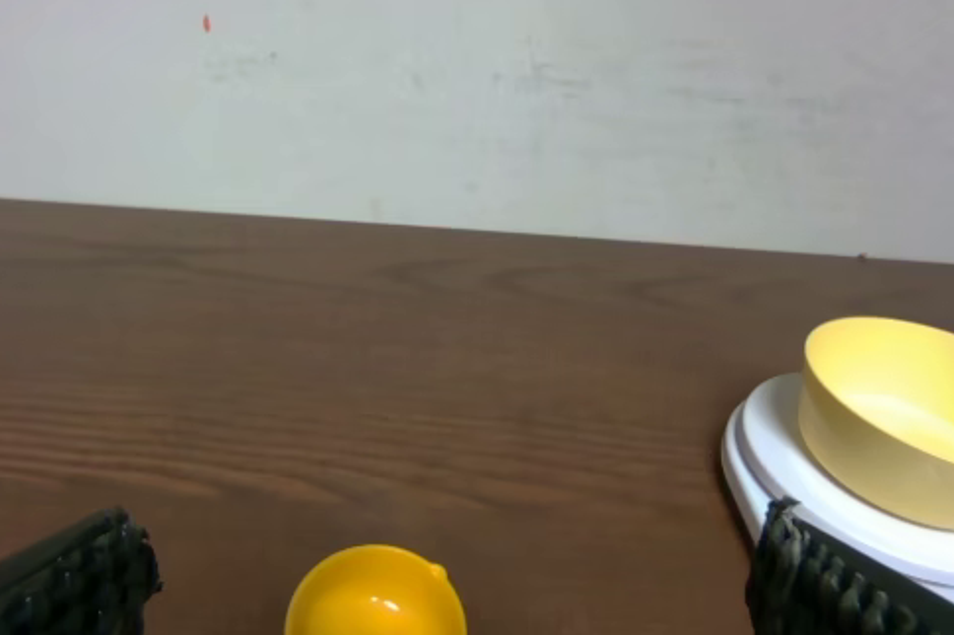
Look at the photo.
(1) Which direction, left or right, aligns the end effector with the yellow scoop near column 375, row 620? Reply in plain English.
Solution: To center on the yellow scoop near column 375, row 620, the arm must translate left.
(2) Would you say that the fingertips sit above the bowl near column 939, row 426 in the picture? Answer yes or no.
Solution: No.
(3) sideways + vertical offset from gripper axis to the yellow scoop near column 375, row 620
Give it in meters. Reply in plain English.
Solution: Aligning the claw with the yellow scoop near column 375, row 620 in the end effector's frame takes 0.031 meters to the left and 0.137 meters down.
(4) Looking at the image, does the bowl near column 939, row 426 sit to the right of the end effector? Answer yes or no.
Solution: yes
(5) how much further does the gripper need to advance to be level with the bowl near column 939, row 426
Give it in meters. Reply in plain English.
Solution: The forward offset of the bowl near column 939, row 426 from the gripper's fingertips along the gripper's axis is 0.203 meters.
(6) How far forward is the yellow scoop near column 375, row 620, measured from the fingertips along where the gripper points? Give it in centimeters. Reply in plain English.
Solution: The yellow scoop near column 375, row 620 lies ahead of the gripper tips, along the gripper axis, by 10.0 centimeters.
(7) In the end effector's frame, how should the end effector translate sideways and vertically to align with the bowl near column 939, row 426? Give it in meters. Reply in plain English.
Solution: The sideways and vertical offset from the gripper's axis to the bowl near column 939, row 426 is 0.250 meters to the right and 0.119 meters down.
